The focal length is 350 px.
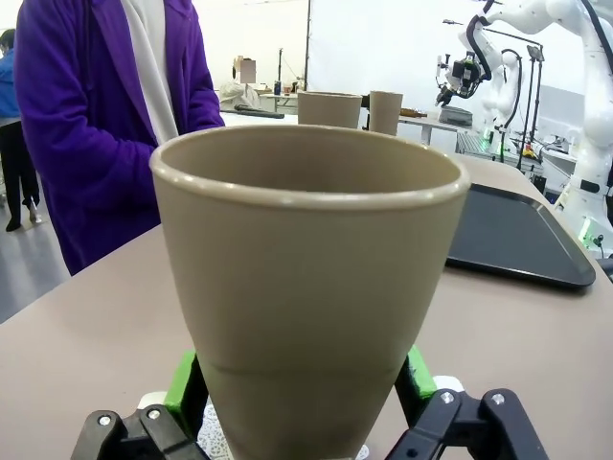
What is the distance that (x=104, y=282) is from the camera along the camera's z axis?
0.971 feet

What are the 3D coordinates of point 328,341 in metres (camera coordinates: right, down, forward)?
(0.005, 0.024, 0.074)

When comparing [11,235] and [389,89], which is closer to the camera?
[11,235]

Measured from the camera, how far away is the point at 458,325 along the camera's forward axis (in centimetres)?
26.8

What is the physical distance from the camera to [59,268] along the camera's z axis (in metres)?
1.848

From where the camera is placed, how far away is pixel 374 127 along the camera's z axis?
0.840 metres

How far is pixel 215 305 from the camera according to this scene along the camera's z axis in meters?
0.073

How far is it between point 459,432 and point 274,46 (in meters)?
4.876

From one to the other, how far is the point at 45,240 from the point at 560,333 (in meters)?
2.932

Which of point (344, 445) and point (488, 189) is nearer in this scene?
point (344, 445)

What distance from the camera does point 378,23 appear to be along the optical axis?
294.3 cm

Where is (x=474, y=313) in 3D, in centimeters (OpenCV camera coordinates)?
(15.4, 7.2, 28.2)

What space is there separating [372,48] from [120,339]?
11.492 feet

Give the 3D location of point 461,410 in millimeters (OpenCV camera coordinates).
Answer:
(49, 55, 91)

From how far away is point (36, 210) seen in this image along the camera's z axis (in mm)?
2471

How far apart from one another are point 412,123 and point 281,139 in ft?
7.155

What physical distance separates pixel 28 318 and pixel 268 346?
0.288 m

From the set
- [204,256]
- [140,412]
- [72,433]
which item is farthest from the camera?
[72,433]

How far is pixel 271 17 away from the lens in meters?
4.059

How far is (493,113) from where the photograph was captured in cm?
207.0

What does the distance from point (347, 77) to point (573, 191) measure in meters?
2.895

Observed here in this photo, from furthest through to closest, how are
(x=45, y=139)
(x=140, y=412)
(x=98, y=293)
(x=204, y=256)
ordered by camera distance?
(x=45, y=139)
(x=98, y=293)
(x=140, y=412)
(x=204, y=256)
